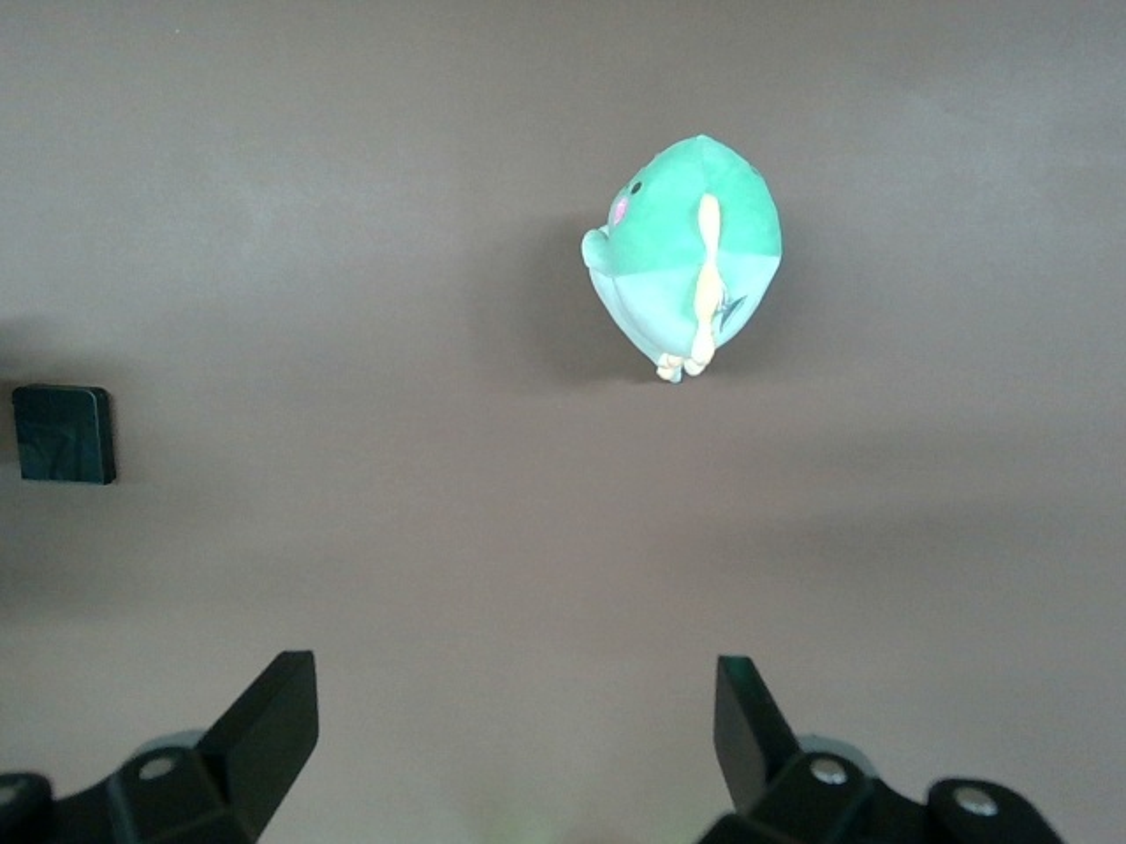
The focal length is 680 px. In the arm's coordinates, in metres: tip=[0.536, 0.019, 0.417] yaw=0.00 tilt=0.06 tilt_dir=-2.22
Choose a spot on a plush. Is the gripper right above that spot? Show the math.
Plush: at (681, 262)
Spot straight below the gripper: (566, 416)
Gap right in the picture: about 0.072 m
Gap up in the picture: about 0.113 m
Picture right, in the arm's axes = (cos(yaw), sin(yaw)) = (cos(0.00), sin(0.00)) = (1.000, 0.000)
Picture up, in the arm's axes = (-sin(yaw), cos(yaw)) = (0.000, 1.000)
Move = gap right * picture right + gap up * picture up = 0.072 * (1.000, 0.000) + 0.113 * (0.000, 1.000) = (0.072, 0.113) m
Target = tip + move = (0.536, 0.019) + (0.072, 0.113) = (0.608, 0.132) m
Length of the move = sqrt(0.072^2 + 0.113^2) = 0.134 m
Lined up (within 0.02 m)? 0.134 >= 0.02, so no
